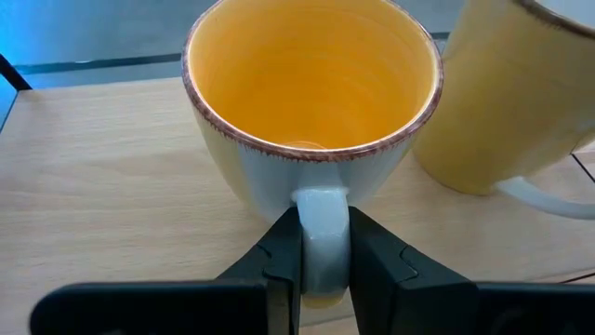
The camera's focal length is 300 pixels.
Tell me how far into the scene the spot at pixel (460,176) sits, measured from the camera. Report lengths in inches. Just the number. 7.6
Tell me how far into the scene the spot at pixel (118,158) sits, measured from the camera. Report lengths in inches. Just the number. 8.2
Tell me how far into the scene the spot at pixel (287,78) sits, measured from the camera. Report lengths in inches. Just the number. 5.7
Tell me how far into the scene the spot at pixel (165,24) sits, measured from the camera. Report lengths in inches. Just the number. 80.0
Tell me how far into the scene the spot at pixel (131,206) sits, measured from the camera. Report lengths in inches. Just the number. 7.4
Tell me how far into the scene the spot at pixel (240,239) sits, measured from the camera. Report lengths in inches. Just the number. 7.0
